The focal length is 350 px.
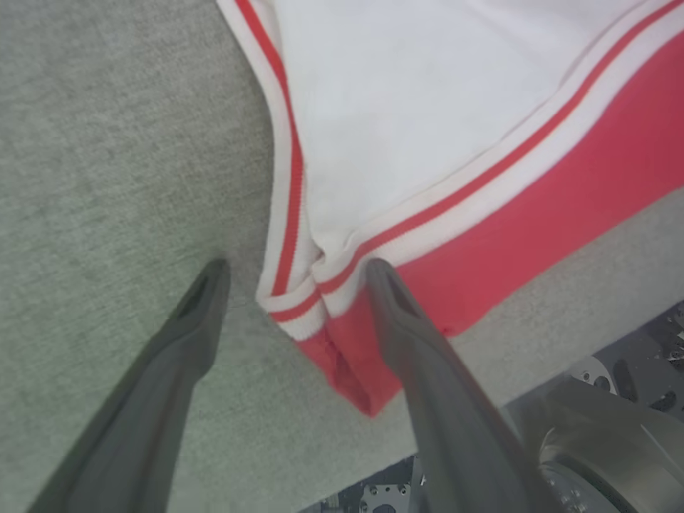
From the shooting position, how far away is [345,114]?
0.342 ft

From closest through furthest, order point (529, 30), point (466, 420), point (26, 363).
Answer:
point (466, 420) < point (26, 363) < point (529, 30)

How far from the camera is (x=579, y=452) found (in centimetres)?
32.6

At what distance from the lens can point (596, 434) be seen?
329 mm

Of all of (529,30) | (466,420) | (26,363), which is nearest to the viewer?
(466,420)

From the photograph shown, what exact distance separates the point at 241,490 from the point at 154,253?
89 mm

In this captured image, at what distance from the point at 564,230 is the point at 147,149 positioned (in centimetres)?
14.6

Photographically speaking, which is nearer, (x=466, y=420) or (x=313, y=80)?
(x=466, y=420)

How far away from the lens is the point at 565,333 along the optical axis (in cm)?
14.4

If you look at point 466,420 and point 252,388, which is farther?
point 252,388

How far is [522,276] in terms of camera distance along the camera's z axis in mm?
134

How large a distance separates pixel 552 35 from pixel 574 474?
37.2 centimetres

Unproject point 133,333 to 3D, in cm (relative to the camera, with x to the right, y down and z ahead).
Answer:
(-6.2, 2.3, 9.9)

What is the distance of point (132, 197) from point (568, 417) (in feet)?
1.444

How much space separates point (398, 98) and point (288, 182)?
0.044 metres

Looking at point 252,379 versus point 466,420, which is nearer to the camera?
point 466,420

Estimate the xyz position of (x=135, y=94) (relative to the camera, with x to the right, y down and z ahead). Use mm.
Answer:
(-57, -45, 90)

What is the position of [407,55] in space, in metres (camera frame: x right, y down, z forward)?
(0.020, -0.063, 0.107)

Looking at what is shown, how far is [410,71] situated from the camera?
10.8cm

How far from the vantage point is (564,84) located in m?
0.122

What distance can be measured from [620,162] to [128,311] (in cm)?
17.9

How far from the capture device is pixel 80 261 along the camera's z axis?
9.2 centimetres

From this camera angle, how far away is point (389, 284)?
0.316ft
